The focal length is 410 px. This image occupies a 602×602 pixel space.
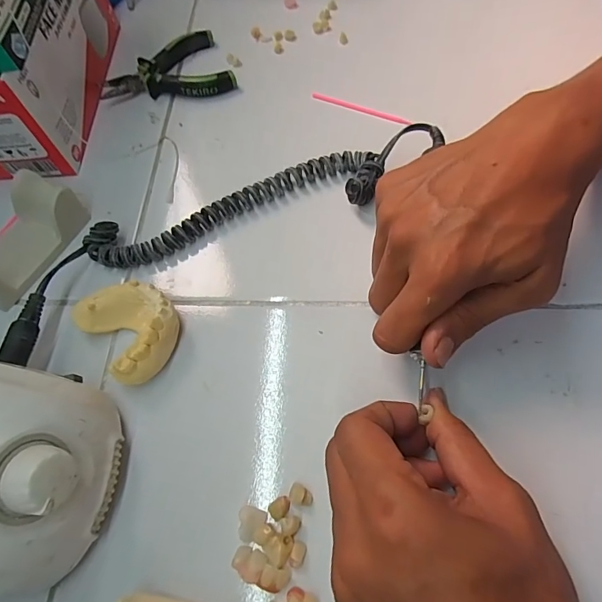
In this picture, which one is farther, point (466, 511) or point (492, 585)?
point (466, 511)

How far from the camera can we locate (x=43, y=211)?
306 mm

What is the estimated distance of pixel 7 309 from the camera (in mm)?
289

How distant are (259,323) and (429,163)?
0.144m

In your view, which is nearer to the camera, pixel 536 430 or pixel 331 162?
pixel 536 430

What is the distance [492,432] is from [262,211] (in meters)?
0.212

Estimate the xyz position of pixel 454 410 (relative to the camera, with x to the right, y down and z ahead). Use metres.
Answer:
(0.092, 0.065, 0.248)

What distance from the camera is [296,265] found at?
0.315 meters

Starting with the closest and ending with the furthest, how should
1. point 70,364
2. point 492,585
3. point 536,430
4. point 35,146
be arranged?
point 492,585, point 536,430, point 70,364, point 35,146

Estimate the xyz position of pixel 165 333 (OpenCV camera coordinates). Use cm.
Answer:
(-8.3, 2.0, 25.3)

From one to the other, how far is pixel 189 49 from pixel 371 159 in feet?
0.712

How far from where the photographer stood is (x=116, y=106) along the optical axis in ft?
1.174

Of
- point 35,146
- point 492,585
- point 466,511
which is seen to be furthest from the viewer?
point 35,146

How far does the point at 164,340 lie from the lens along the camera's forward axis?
25.4 centimetres

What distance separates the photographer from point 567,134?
0.208 metres

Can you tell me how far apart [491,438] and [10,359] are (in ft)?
0.917

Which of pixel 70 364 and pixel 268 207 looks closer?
pixel 70 364

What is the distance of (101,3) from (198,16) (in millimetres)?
86

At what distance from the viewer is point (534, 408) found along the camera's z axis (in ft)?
0.795

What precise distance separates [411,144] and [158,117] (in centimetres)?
21.6

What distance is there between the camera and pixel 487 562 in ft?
0.498

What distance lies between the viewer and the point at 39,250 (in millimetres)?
297

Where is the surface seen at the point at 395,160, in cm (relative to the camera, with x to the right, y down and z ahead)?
(7.2, -10.8, 31.8)
